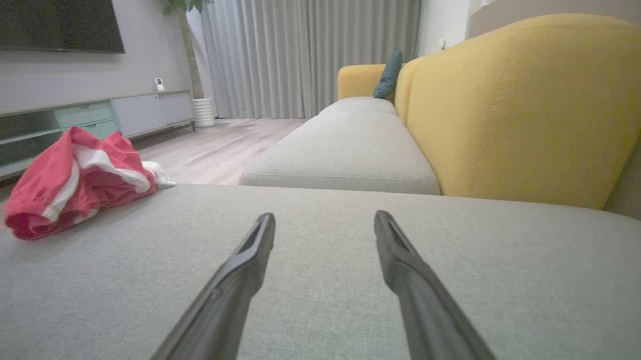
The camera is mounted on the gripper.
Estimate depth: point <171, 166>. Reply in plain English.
In camera coordinates, point <171, 166> has a depth of 1.855 m.
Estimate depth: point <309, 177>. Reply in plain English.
In camera coordinates, point <309, 177> has a depth of 0.658 m.
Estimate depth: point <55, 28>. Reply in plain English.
In camera coordinates, point <55, 28> has a depth of 1.767 m.
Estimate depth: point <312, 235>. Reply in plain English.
In camera coordinates, point <312, 235> has a depth of 0.316 m.
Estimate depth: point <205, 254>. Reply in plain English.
In camera coordinates, point <205, 254> has a depth of 0.294 m.
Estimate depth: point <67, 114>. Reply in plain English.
In camera coordinates, point <67, 114> has a depth of 1.729 m.
